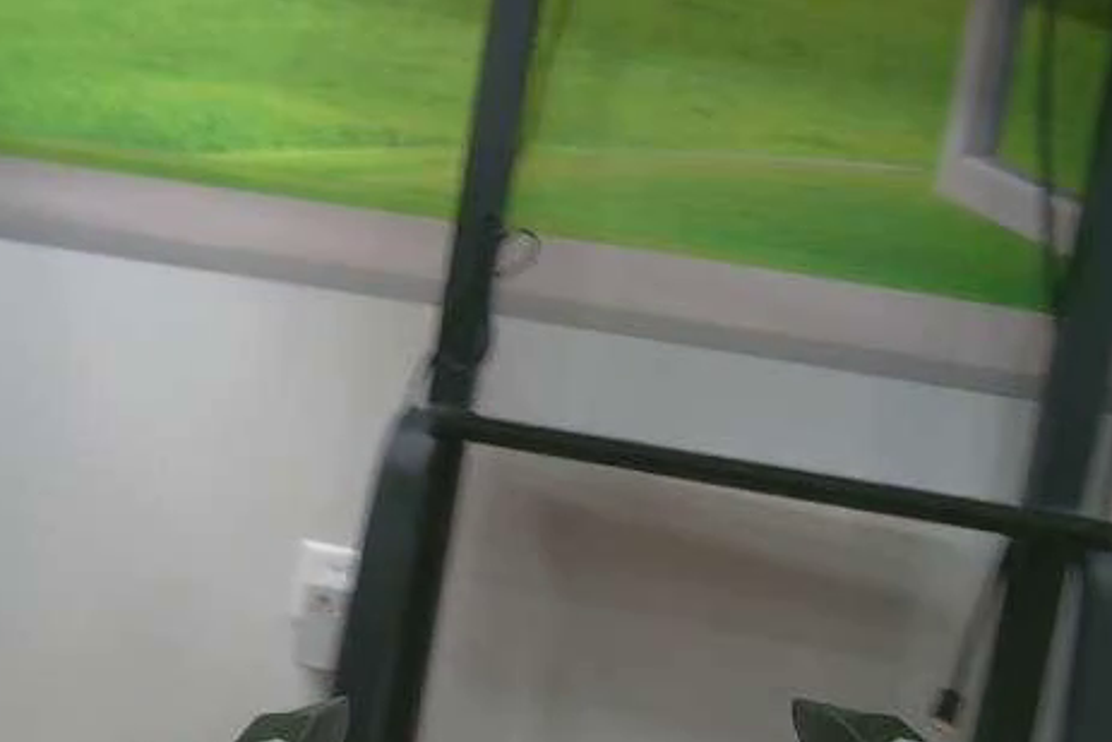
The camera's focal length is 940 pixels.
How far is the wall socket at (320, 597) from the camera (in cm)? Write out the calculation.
True size ≈ 12.3 cm
Opposite edges: (306, 666), (332, 546)
Size in pixels = √((332 − 306)² + (666 − 546)²) = 123 px
Depth = focal length × true size / size in pixels = 940 × 12.3 / 123 = 94.0 cm
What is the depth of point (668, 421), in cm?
93.4
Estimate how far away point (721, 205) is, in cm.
91.6
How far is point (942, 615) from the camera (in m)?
0.920
